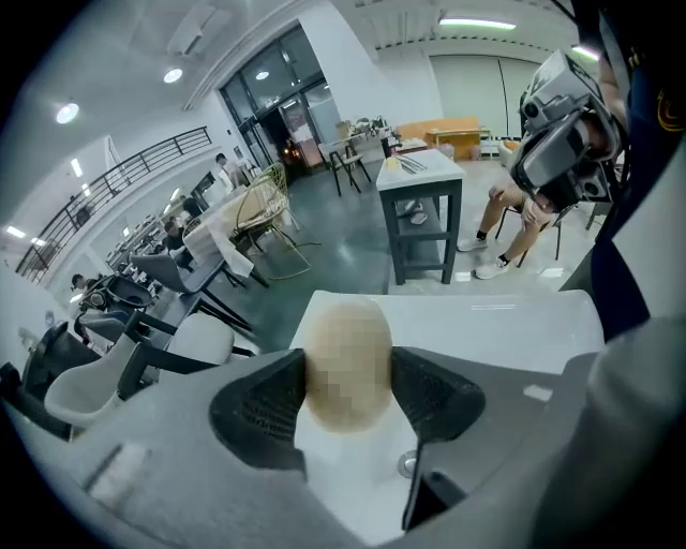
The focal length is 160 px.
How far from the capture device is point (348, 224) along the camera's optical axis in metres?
1.587

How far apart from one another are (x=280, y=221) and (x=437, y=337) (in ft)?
5.118

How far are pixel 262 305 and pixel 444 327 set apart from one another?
124.5 centimetres

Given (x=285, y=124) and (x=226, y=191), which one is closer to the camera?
(x=285, y=124)

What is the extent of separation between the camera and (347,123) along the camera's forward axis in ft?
10.187

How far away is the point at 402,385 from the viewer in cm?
7.6

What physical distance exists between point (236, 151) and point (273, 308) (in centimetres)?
615.7

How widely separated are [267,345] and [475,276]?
1.511 meters

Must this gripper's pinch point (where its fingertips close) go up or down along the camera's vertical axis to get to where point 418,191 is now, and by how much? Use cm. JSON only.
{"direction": "up", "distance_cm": 42.3}

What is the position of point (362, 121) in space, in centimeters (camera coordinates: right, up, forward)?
(37.4, 337.2, 290.9)

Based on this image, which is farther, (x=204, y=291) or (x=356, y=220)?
(x=356, y=220)

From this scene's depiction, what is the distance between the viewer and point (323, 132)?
378.7 cm

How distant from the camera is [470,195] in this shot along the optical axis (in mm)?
1709

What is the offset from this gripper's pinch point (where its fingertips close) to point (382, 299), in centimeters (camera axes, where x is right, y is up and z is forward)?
(4.9, 0.5, 14.0)

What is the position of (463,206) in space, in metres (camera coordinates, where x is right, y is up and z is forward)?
(1.378, 0.741, 1.585)

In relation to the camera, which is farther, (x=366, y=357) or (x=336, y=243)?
(x=336, y=243)

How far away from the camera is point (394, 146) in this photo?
0.815 meters

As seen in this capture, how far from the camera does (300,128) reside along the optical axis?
3.756m

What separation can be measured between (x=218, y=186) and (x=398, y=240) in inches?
259.94

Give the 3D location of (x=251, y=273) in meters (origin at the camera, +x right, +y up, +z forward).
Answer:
(-0.749, -0.037, 1.166)

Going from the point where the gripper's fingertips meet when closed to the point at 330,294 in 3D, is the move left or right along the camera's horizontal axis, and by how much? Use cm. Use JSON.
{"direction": "left", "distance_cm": 3.6}

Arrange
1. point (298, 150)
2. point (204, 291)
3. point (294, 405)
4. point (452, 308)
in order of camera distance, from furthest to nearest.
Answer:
point (298, 150) → point (204, 291) → point (452, 308) → point (294, 405)

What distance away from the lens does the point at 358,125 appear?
9.692 ft

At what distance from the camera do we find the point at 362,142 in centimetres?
325.3

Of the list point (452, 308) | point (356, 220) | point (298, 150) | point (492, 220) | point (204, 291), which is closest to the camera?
point (452, 308)

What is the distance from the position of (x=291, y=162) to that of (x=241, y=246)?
15.788 feet

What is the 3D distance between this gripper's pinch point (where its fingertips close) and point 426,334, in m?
0.137
